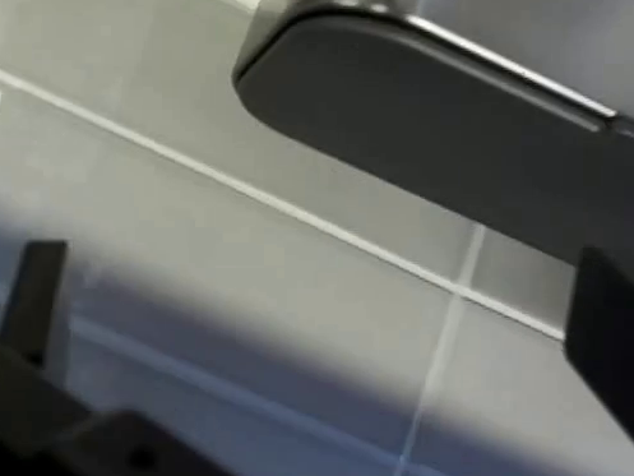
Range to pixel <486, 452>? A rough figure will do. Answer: 55 centimetres
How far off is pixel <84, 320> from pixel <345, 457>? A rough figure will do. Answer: 16 centimetres
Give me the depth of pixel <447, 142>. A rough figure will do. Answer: 34 centimetres
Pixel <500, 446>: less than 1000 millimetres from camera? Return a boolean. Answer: true
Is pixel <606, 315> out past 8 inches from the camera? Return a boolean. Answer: false
